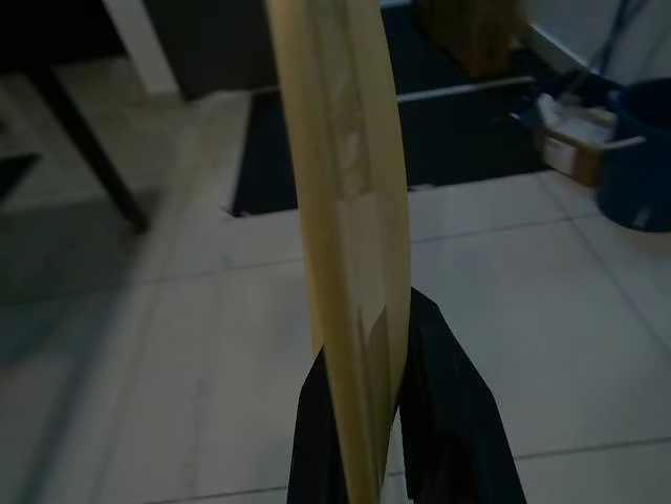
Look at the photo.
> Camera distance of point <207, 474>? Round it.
About 73 cm.
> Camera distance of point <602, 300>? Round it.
About 85 cm.
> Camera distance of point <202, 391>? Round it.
About 84 cm.
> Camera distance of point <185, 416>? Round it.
About 81 cm.
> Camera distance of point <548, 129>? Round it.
About 115 cm.
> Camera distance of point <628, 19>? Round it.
About 115 cm.
